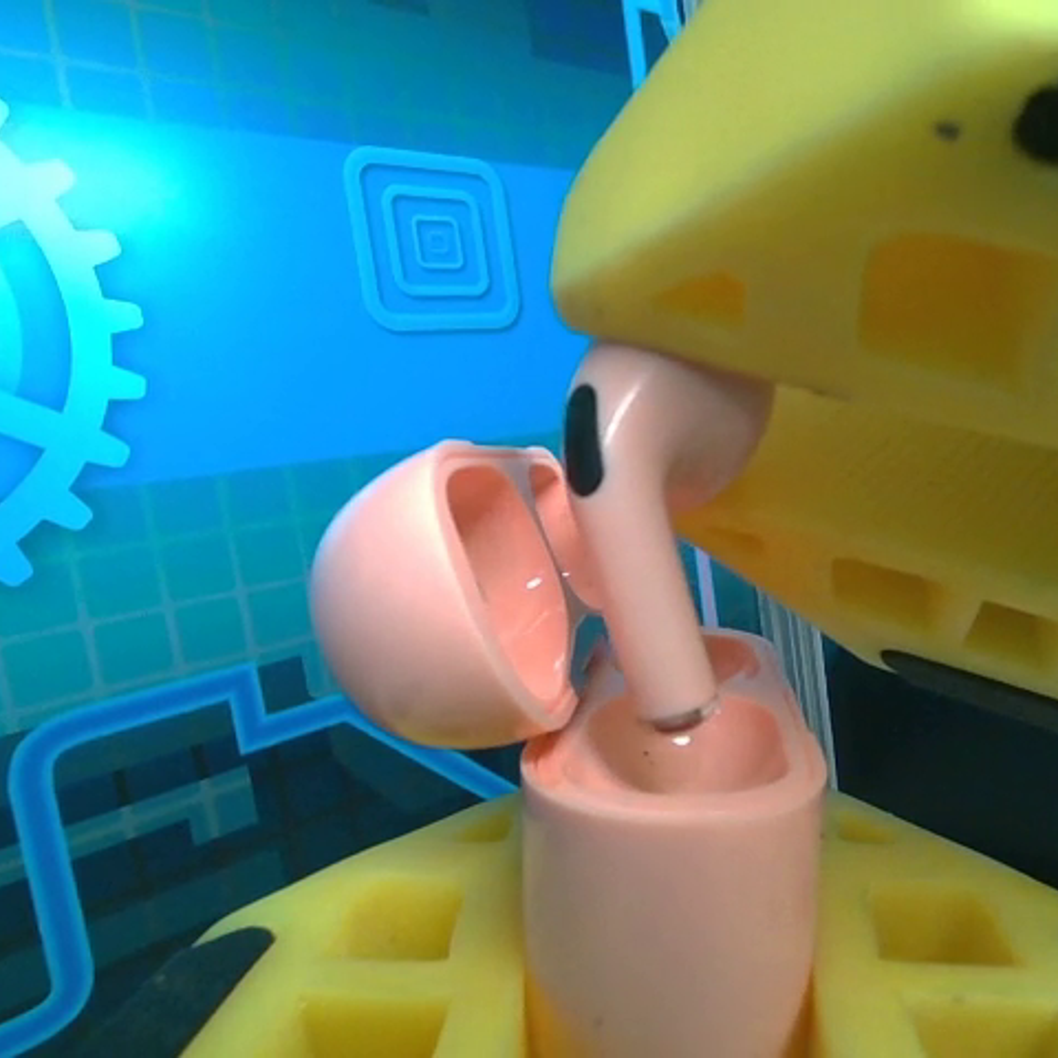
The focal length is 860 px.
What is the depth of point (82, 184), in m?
0.432
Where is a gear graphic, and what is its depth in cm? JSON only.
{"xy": [9, 192], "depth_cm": 41.2}
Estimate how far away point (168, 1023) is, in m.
0.052
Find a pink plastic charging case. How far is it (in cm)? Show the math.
Pixel: (450, 589)
Endpoints: (414, 457), (491, 746)
Apparent size = √((491 - 414)² + (746 - 457)²) = 299 px
Real size ≈ 2.2 cm
Depth = focal length × real size / apparent size = 860 × 2.2 / 299 = 6.3 cm
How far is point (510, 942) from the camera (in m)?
0.061
